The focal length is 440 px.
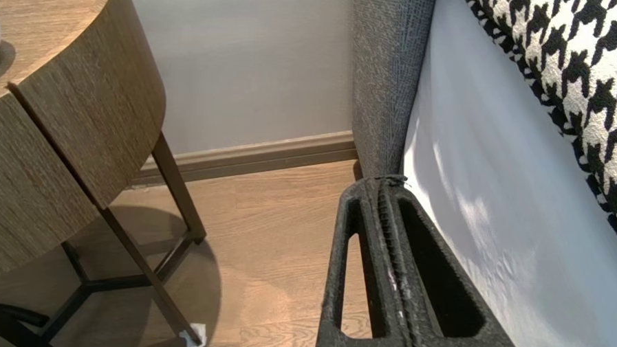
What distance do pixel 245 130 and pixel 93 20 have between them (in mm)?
650

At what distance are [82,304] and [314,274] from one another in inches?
19.87

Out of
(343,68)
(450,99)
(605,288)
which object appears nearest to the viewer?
(605,288)

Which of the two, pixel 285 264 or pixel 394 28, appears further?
pixel 285 264

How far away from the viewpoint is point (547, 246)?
0.355 m

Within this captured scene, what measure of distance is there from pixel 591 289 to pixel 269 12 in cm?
64.0

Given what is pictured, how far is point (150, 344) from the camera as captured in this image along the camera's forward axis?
0.924 m

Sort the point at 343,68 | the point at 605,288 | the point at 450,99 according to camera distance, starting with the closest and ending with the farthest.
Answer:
the point at 605,288 → the point at 450,99 → the point at 343,68

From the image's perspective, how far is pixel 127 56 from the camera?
1.344 feet

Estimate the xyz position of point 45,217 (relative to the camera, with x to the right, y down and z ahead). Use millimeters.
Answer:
(-240, 40, 388)

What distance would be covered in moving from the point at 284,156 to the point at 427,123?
0.601 meters

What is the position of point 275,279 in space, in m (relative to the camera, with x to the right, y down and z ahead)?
(-0.076, 0.241, 0.991)

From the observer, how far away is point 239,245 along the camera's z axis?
3.440 ft

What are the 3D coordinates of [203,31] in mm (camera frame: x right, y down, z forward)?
(-189, -255, 793)

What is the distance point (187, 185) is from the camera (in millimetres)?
1165

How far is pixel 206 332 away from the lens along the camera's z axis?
3.039ft

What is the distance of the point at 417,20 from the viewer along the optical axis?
0.441 meters

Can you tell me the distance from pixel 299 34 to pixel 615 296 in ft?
2.134

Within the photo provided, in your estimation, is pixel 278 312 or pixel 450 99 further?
pixel 278 312

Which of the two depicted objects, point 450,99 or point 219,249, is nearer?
point 450,99

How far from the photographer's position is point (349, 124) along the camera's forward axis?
1.011 m

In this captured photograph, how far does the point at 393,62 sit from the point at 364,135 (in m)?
0.280

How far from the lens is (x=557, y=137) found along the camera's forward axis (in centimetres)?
32.0
